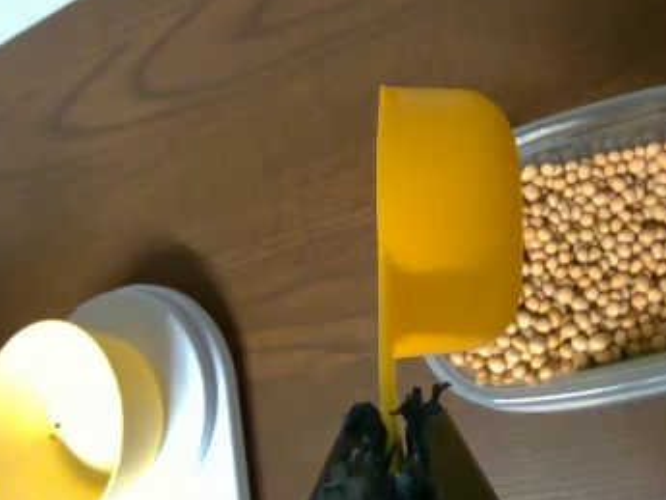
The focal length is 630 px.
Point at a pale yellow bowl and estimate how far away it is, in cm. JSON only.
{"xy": [58, 360], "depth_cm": 38.5}
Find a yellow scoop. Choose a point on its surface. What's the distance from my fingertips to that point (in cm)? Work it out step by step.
Where the fingertips would meet: pixel (379, 464), depth ≈ 9.5 cm
Yellow scoop: pixel (448, 159), depth ≈ 11.0 cm
Forward = object depth - fingertip depth = 11.0 - 9.5 = 1.5 cm
Right of the fingertips ≈ 1.2 cm
Down from the fingertips ≈ -4.8 cm
Straight-line distance = sqrt(forward^2 + right^2 + down^2) = sqrt(1.5^2 + 1.2^2 + (-4.8)^2) = 5.2 cm
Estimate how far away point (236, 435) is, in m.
0.38
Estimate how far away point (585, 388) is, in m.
0.25
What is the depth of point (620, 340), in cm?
26.5
